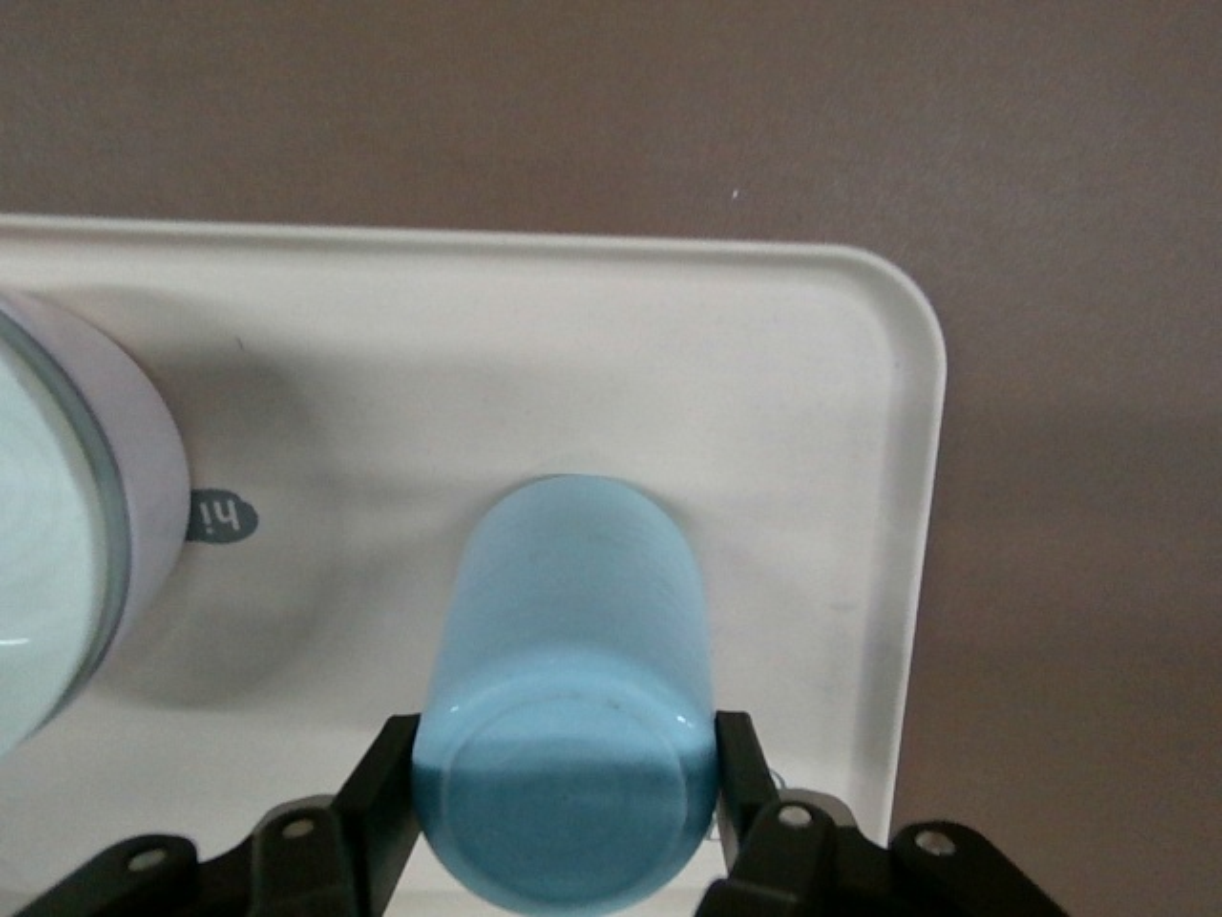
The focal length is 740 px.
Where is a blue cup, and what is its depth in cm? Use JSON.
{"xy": [566, 755], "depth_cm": 12.9}
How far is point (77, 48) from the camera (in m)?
0.18
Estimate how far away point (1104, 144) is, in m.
0.20
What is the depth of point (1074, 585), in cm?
22.4
